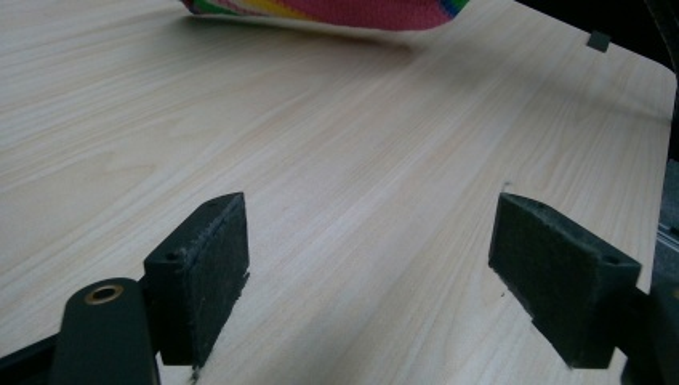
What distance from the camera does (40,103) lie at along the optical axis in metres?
0.195

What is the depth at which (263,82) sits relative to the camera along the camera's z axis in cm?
24.0

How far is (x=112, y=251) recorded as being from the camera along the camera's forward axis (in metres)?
0.150

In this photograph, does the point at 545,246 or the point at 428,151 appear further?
the point at 428,151

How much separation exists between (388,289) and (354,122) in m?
0.115

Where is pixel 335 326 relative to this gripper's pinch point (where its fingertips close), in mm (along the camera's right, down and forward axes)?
(-11, 49, 33)

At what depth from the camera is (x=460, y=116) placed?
253 mm

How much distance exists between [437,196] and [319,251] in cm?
7.9

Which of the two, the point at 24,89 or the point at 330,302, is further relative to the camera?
the point at 24,89

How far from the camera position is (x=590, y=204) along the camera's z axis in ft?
0.717

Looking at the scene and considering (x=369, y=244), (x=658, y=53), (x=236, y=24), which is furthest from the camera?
(x=658, y=53)

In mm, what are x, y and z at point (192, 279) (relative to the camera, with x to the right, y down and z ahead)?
(-28, 16, 65)

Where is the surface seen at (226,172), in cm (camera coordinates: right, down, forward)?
(-6.1, -1.1, 18.7)

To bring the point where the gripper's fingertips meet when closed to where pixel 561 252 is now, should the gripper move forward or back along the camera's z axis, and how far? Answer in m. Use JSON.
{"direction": "back", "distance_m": 0.042}

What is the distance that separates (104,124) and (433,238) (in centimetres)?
19.1

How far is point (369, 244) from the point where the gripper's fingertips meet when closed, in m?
0.063

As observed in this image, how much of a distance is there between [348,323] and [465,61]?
255mm

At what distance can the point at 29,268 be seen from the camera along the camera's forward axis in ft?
0.459

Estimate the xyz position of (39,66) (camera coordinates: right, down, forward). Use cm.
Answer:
(-18.6, -7.8, 21.3)

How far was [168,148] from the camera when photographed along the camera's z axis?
19.0 cm

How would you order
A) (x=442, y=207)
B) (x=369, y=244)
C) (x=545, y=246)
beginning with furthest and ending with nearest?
(x=442, y=207), (x=369, y=244), (x=545, y=246)

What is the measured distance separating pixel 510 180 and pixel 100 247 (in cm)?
22.6

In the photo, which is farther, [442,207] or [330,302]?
[442,207]

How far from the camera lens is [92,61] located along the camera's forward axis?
0.224 metres

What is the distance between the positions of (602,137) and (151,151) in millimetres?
318

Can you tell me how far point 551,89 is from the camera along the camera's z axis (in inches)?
11.83

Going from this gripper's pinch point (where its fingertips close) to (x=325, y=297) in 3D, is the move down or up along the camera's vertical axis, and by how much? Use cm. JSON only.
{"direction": "down", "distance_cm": 3.9}
